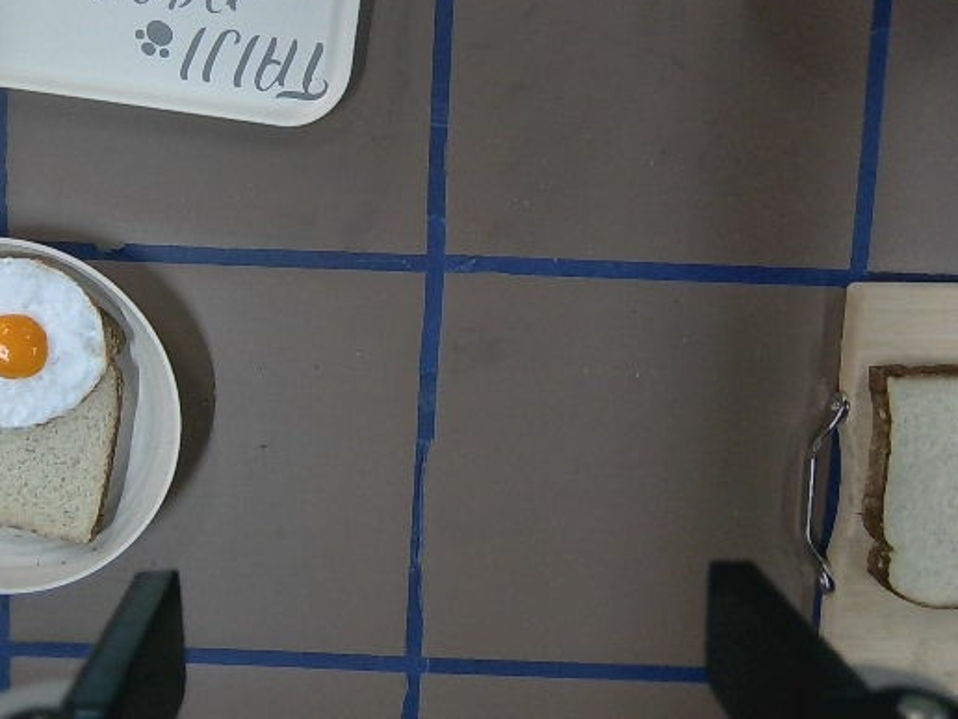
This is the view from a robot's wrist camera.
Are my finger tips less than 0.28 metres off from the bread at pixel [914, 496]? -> Nope
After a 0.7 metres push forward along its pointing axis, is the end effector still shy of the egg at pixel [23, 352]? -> Nope
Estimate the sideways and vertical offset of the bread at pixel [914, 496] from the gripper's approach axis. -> Right 0.280 metres / down 0.097 metres
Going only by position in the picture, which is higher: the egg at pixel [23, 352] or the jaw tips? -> The egg at pixel [23, 352]
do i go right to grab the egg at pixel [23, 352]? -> Nope
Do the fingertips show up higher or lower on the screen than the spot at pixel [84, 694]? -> Higher
